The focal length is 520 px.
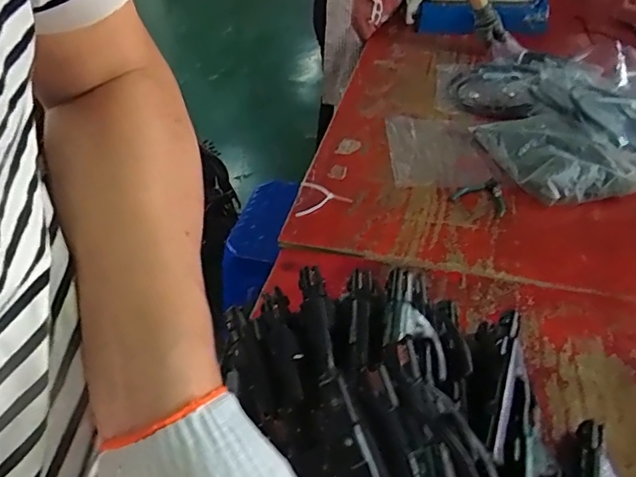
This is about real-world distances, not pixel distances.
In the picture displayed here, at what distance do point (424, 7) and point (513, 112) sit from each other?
569mm

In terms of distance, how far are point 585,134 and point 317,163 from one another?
0.54 metres

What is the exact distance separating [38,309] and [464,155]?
3.116 ft

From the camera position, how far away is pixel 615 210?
35.54 inches

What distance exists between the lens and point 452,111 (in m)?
1.17

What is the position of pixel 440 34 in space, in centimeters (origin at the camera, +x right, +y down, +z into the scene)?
(37.4, -62.2, 156.4)

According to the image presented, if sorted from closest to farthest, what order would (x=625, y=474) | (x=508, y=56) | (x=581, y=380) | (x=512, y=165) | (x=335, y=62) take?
(x=625, y=474) < (x=581, y=380) < (x=512, y=165) < (x=508, y=56) < (x=335, y=62)

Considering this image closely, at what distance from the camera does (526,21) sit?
159.1 centimetres

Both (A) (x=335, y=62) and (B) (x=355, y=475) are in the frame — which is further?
(A) (x=335, y=62)

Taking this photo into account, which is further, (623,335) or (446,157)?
(446,157)

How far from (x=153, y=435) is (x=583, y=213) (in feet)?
2.89

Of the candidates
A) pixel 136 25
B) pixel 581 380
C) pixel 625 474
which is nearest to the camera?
pixel 136 25

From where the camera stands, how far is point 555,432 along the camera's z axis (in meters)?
0.59

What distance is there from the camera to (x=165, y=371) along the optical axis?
0.820ft

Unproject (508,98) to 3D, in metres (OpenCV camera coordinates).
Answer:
(0.435, -0.320, 1.165)

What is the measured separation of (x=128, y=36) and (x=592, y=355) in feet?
2.14

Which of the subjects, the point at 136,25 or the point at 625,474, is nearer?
the point at 136,25

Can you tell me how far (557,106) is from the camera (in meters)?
1.12

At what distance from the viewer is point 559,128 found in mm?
1018

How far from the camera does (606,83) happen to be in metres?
1.18

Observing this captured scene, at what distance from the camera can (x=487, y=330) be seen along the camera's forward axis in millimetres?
675

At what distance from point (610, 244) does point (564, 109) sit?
14.91 inches

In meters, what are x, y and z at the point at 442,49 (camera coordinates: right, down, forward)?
(0.384, -0.581, 1.579)
